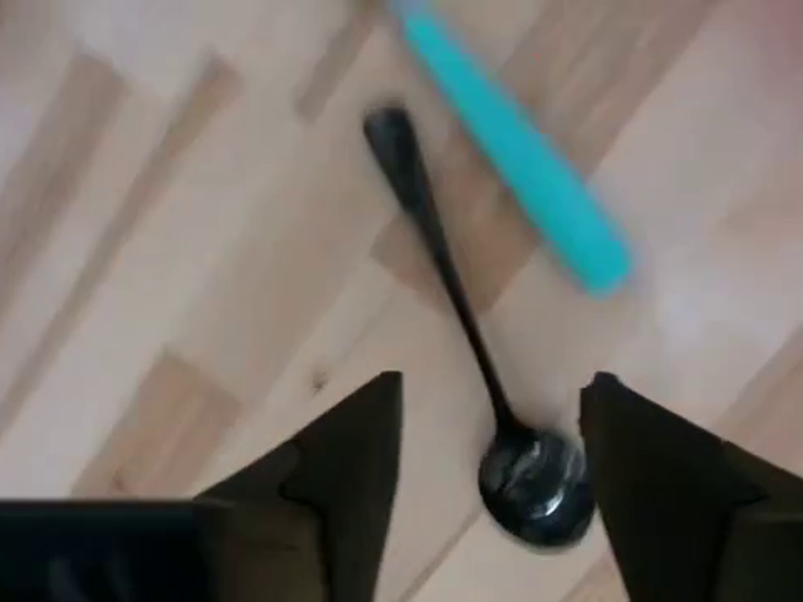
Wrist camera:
The horizontal and vertical correction to target the black spoon is 0.02 meters to the right and 0.07 meters down.
With the gripper as reference, the turquoise handle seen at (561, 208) sits to the right.
Projected onto the approach axis, the distance from the fingertips to the turquoise handle comes to 0.07 meters.
To be level with the black spoon, the gripper must still advance 0.06 meters.
